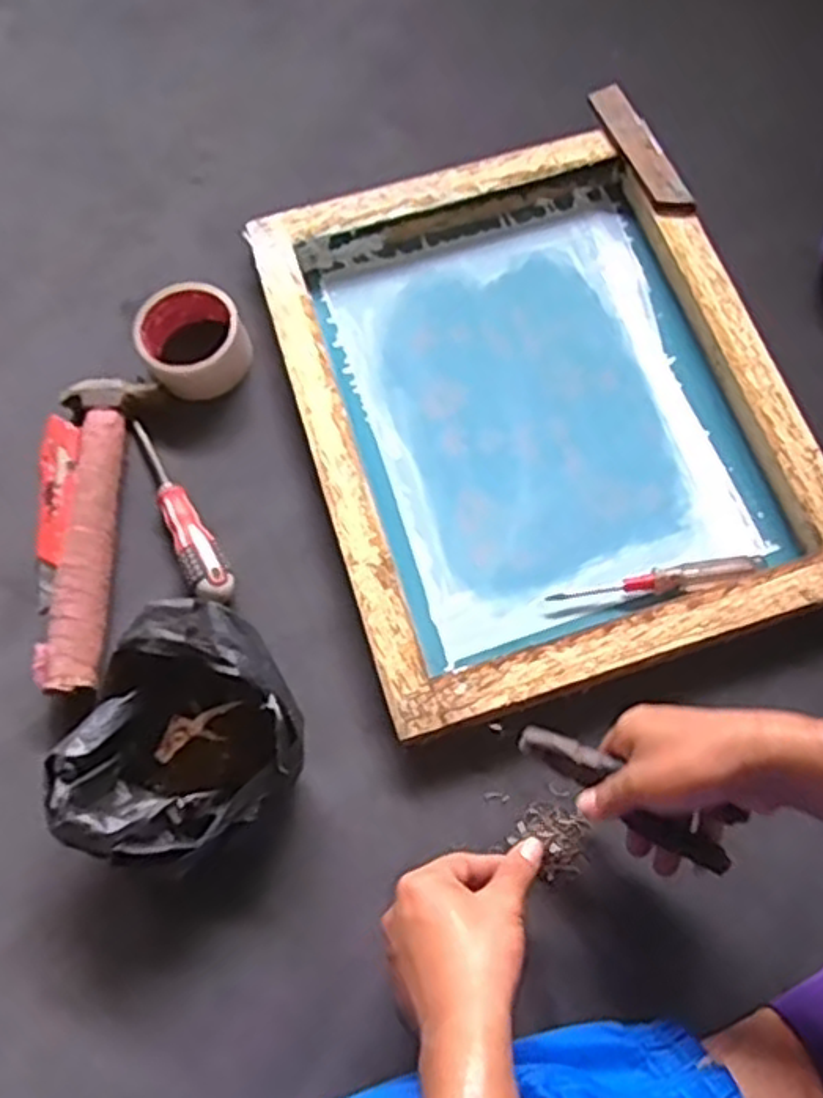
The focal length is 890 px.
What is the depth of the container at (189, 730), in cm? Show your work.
Edge pixels: (173, 598), (173, 861)
Physical span across the view: about 18.1 cm
Span in the image = 861 - 598 = 263 px
Distance = focal length * physical span / span in the image = 890 * 18.1 / 263 = 61.3 cm
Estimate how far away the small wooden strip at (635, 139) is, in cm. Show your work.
Edge pixels: (601, 88), (681, 210)
Physical span across the view: about 13.4 cm
Span in the image = sqrt((681 - 601)^2 + (210 - 88)^2) = 146 px
Distance = focal length * physical span / span in the image = 890 * 13.4 / 146 = 81.7 cm
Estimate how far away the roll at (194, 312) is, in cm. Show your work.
Edge pixels: (133, 341), (251, 341)
Physical span across the view: about 10.1 cm
Span in the image = 251 - 133 = 118 px
Distance = focal length * physical span / span in the image = 890 * 10.1 / 118 = 76.2 cm
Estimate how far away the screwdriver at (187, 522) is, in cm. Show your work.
Edge pixels: (134, 419), (224, 603)
Physical span across the view: about 16.5 cm
Span in the image = sqrt((224 - 134)^2 + (603 - 419)^2) = 205 px
Distance = focal length * physical span / span in the image = 890 * 16.5 / 205 = 71.6 cm
